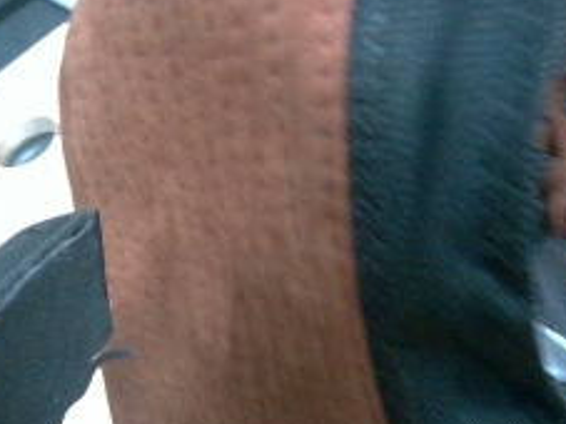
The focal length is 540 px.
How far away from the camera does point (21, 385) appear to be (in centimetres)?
7.2

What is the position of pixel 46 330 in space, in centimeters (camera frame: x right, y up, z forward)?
(-3.4, -1.7, 7.8)

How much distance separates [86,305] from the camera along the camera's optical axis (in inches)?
3.49

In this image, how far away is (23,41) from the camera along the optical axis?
1.590m

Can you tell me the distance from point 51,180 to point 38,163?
23 millimetres

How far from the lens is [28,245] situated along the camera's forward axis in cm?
8.0

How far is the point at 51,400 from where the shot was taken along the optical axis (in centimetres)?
8.0

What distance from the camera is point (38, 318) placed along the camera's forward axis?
7.6 cm

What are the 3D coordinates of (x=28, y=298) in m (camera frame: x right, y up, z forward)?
(-0.034, -0.012, 0.073)

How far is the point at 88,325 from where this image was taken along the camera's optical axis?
0.296 ft

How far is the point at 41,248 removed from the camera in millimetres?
80

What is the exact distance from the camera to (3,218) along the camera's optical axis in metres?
0.344

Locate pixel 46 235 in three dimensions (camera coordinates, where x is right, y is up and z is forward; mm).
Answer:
(-36, -4, 83)
